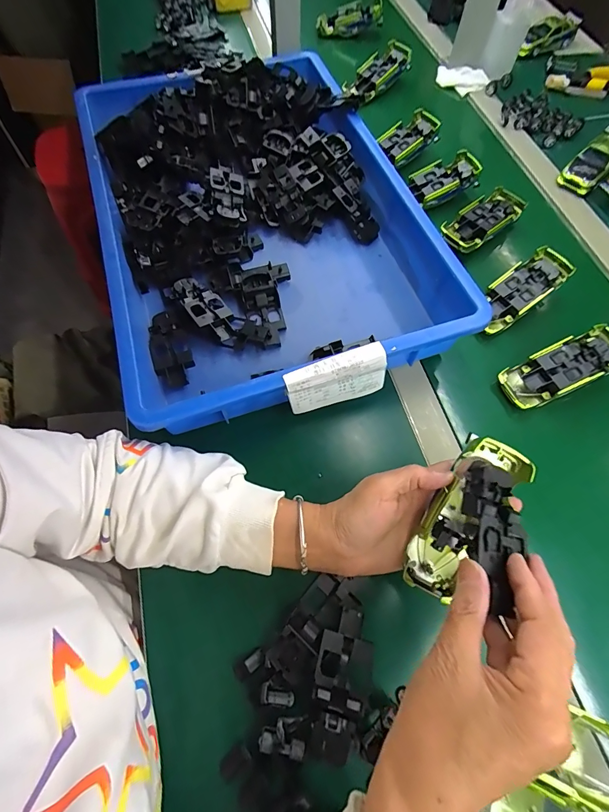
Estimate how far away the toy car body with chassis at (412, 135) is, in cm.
58.1
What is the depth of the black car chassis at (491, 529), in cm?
25.6
